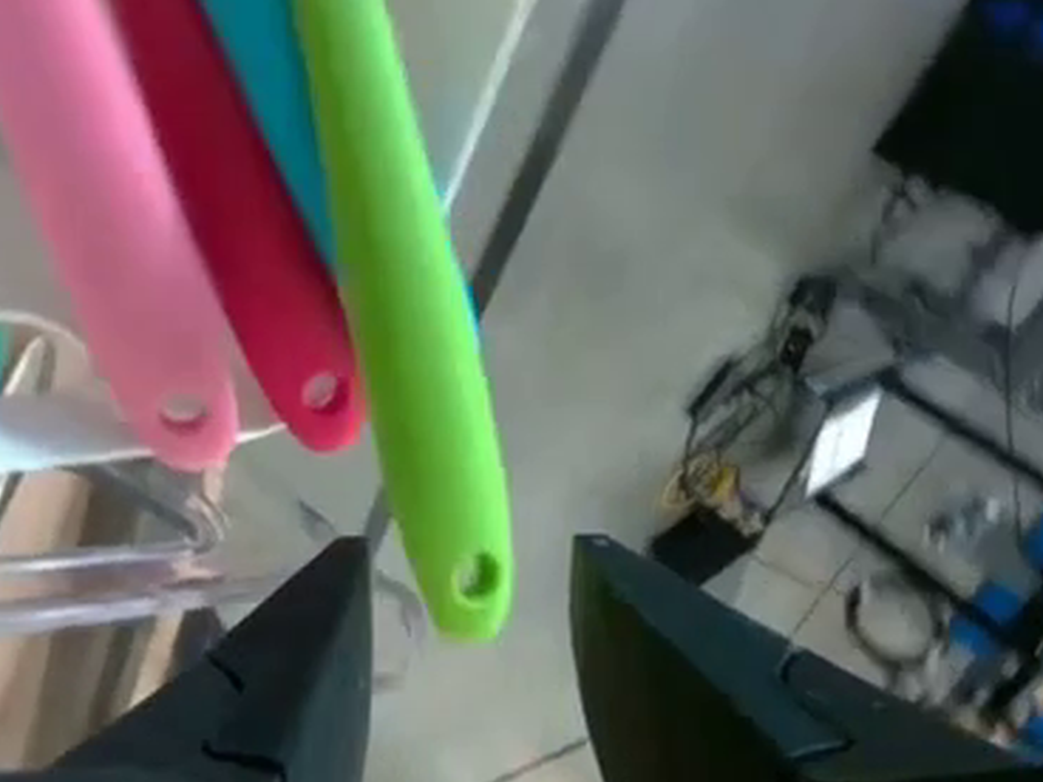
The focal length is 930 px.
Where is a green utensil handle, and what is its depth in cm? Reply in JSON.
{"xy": [401, 276], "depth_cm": 11.5}
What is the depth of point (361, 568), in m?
0.097
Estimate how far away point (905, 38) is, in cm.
201.1
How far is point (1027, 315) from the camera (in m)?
2.213
